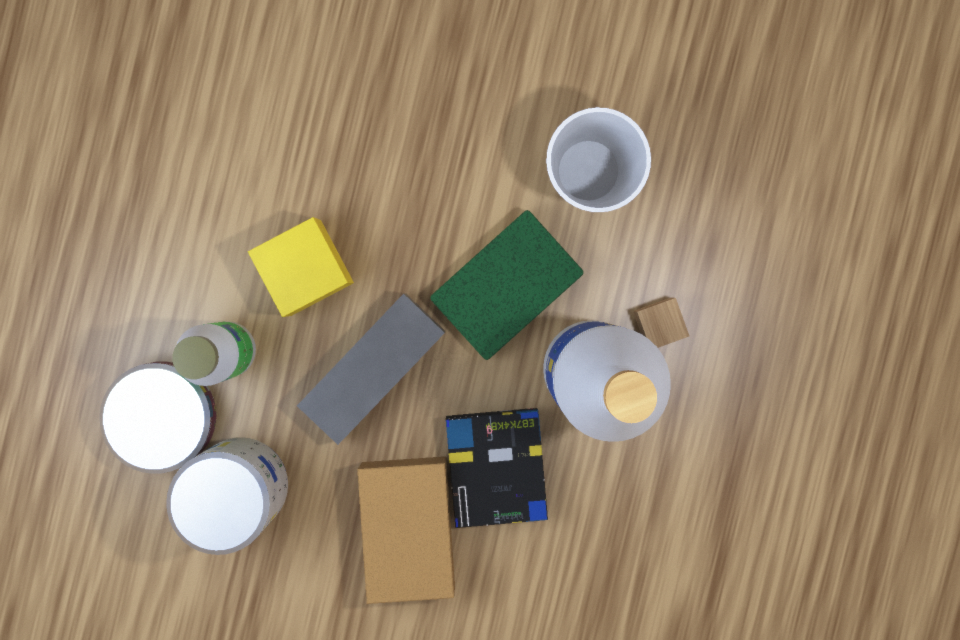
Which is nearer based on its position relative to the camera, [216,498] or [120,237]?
[216,498]

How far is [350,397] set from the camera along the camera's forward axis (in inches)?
43.87

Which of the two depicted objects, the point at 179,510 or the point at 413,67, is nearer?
the point at 179,510

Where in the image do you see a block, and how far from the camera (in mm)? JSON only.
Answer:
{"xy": [300, 267], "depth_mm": 1094}

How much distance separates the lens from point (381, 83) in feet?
3.760

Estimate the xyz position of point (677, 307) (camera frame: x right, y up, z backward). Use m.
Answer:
(0.151, 0.010, -1.119)

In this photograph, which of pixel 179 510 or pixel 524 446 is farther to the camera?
pixel 524 446

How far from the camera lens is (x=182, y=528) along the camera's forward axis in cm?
104.3

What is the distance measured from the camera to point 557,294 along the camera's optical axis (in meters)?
1.123

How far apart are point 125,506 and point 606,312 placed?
409 millimetres

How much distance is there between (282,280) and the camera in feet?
3.589

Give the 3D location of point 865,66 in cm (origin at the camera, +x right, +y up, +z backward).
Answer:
(30.2, 19.9, -114.6)

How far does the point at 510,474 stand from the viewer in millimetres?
1124

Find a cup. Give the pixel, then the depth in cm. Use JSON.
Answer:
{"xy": [598, 159], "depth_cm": 114.3}

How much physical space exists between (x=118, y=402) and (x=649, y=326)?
1.346ft

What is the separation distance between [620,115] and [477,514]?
32.3cm

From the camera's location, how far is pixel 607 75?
114.6 centimetres

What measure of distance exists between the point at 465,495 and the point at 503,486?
0.099 ft

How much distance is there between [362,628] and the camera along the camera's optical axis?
115.6cm
